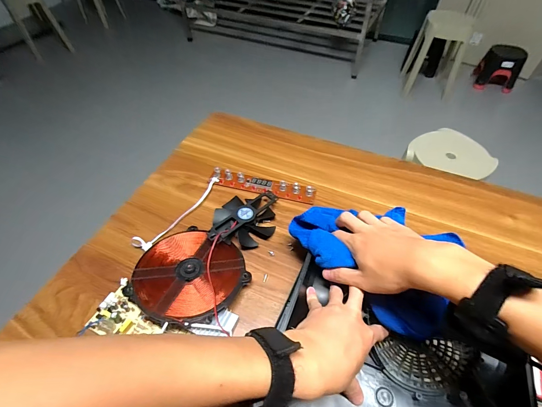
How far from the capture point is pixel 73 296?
0.44m

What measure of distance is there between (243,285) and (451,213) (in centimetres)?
38.3

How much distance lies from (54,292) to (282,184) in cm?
40.8

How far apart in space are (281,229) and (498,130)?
230.0 centimetres

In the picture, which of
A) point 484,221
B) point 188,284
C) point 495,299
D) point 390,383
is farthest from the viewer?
point 484,221

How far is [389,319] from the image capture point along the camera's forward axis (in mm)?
357

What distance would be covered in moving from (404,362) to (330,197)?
11.19 inches

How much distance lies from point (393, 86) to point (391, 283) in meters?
2.62

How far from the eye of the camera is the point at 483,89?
215.7cm

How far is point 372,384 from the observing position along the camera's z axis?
0.35 metres

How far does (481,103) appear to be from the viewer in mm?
2176

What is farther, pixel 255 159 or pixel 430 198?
pixel 255 159

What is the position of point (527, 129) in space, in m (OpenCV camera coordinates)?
(1.731, -0.501, 1.977)

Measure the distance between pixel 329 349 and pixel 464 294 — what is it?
0.411 ft

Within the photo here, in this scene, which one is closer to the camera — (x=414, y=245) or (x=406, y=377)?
(x=414, y=245)

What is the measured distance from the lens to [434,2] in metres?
2.24

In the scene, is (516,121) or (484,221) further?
(516,121)

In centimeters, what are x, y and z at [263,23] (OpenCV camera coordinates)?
(-6.0, -150.7, 245.9)

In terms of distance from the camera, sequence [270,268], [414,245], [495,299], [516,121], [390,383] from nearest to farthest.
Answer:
[495,299], [414,245], [390,383], [270,268], [516,121]

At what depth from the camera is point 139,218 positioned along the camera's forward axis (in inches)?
20.37

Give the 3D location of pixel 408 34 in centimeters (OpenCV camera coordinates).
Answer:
(109.7, -134.5, 233.3)

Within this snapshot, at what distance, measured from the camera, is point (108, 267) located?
46.1 cm

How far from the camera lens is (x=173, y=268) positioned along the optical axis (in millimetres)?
431
